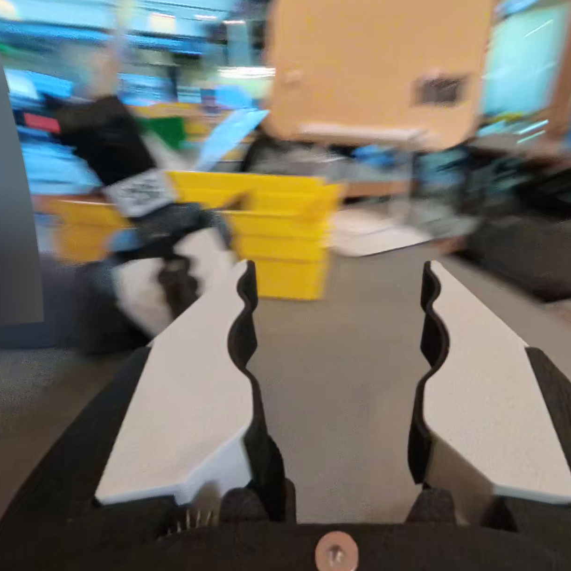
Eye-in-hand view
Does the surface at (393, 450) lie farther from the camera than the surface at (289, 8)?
no

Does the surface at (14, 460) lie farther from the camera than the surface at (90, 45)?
no

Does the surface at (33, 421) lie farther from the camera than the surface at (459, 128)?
no

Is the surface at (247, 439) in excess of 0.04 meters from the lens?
yes

